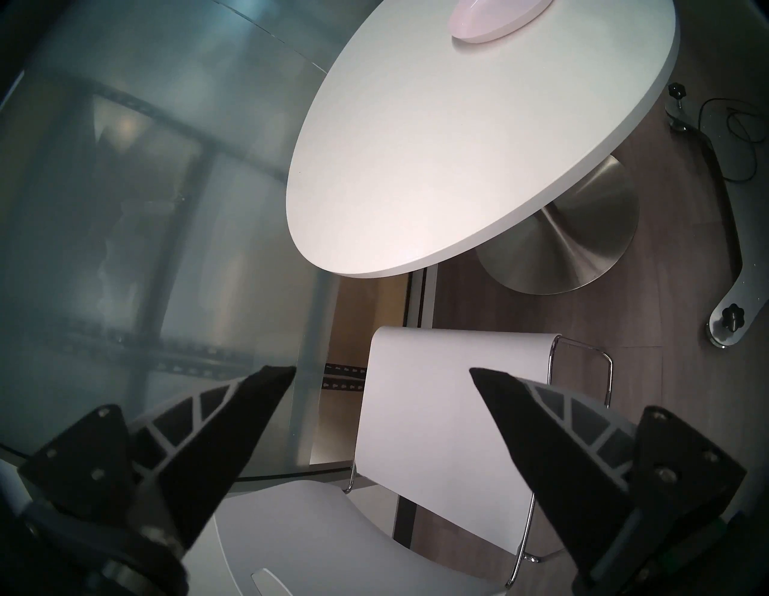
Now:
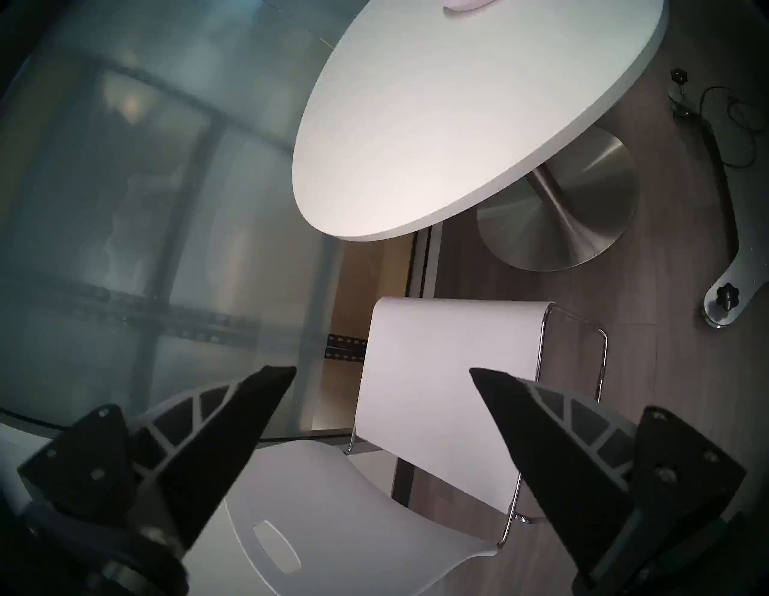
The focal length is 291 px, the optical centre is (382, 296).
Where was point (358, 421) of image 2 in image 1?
[357, 457]
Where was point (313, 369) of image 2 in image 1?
[310, 400]
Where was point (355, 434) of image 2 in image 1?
[355, 471]
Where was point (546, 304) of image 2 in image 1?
[552, 337]
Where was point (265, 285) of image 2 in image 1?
[259, 315]
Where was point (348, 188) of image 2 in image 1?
[343, 221]
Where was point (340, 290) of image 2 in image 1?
[336, 317]
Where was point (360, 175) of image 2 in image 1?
[355, 208]
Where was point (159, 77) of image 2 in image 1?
[150, 102]
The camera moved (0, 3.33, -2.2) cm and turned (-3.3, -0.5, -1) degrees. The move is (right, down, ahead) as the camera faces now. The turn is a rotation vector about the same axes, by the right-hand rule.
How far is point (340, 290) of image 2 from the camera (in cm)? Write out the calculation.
In image 1: (336, 317)
Lens distortion: small
Corrected for the turn = (336, 317) rotated by (3.3, 0.5, 1) degrees = (338, 299)
Parallax in y = 299 - 290 = 9 px, too small to triangulate
Estimated depth ≈ 104.3 cm
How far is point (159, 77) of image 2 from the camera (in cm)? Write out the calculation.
In image 1: (150, 102)
Lens distortion: too large to triangulate
Estimated depth ≈ 62.1 cm
